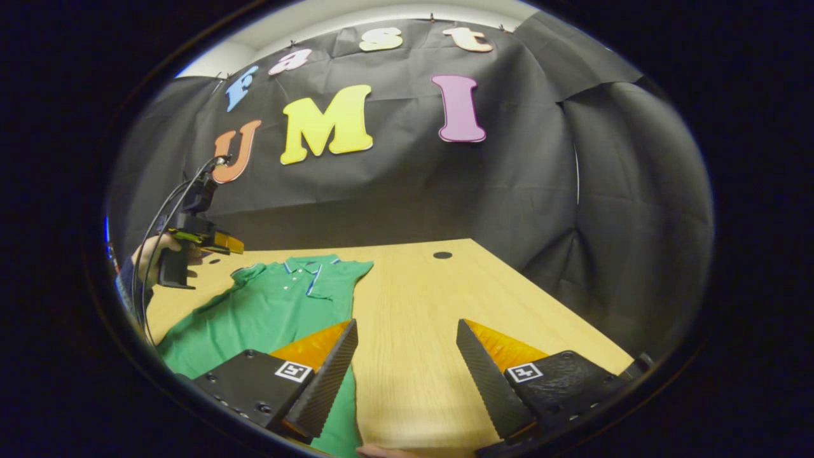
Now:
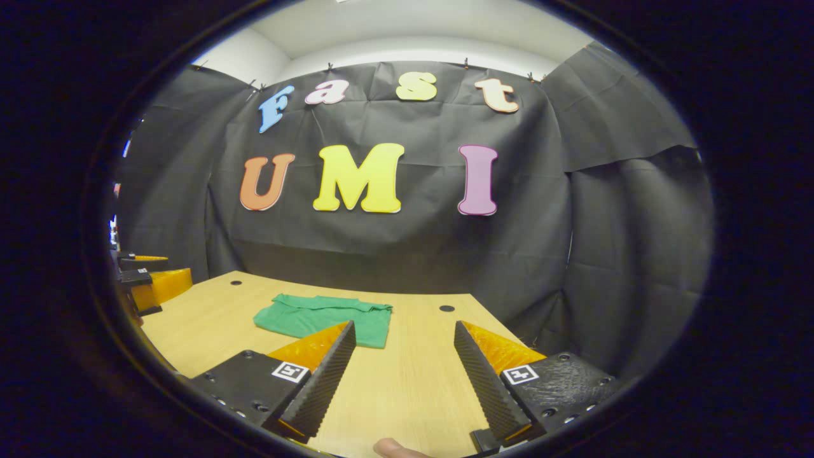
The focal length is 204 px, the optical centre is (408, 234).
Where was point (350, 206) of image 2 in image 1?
[317, 152]
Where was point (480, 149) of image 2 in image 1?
[455, 78]
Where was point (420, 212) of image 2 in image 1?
[396, 144]
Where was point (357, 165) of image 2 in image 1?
[322, 111]
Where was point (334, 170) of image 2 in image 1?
[299, 122]
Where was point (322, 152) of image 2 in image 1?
[285, 109]
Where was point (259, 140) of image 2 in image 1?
[227, 118]
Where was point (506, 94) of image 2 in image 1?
[477, 38]
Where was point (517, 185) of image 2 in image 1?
[504, 112]
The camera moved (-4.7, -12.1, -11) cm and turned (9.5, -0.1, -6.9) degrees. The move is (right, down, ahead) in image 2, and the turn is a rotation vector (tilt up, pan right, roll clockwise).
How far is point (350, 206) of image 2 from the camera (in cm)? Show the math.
Match in image 1: (317, 152)
Lens distortion: too large to triangulate
Depth ≈ 73.6 cm
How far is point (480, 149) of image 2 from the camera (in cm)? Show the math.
Match in image 1: (455, 78)
Lens distortion: too large to triangulate
Depth ≈ 68.7 cm
